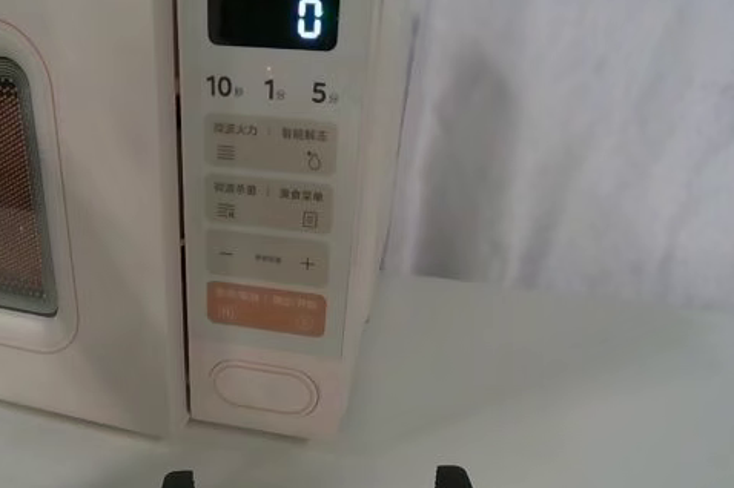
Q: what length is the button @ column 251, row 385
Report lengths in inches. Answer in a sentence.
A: The actual length of the button @ column 251, row 385 is close to 2.2 in.
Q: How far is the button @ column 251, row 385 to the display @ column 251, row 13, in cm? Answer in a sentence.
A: The button @ column 251, row 385 and the display @ column 251, row 13 are 17.8 cm apart.
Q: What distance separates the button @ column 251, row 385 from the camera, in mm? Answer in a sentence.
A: In this image, the depth of the button @ column 251, row 385 is roughly 316 mm.
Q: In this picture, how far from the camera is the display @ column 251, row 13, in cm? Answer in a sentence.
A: The range from the camera to the display @ column 251, row 13 is 23.8 cm.
